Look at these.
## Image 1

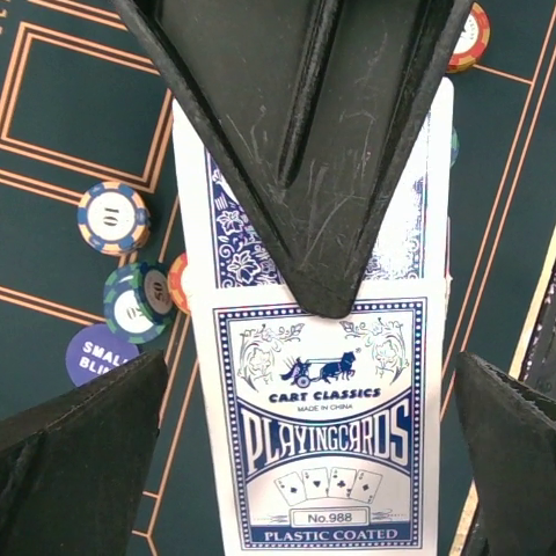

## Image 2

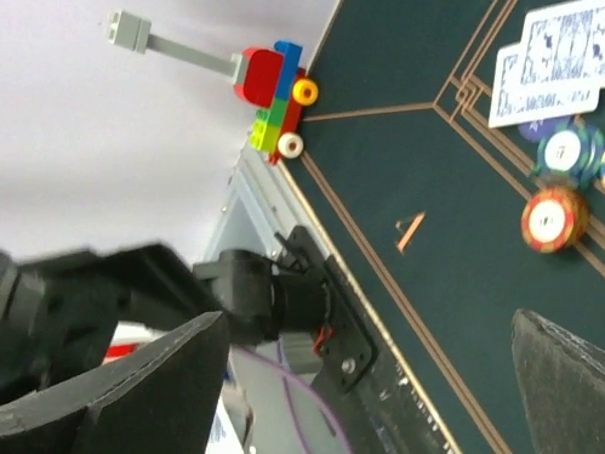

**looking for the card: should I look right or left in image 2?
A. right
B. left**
A

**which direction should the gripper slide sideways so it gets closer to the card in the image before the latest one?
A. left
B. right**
B

